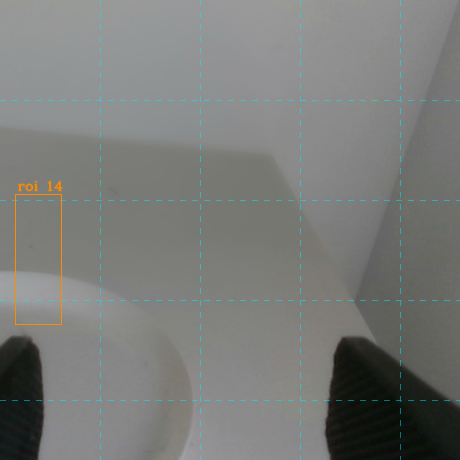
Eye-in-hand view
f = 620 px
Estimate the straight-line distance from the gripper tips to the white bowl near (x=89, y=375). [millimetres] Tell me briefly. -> The white bowl near (x=89, y=375) is 235 millimeters away.
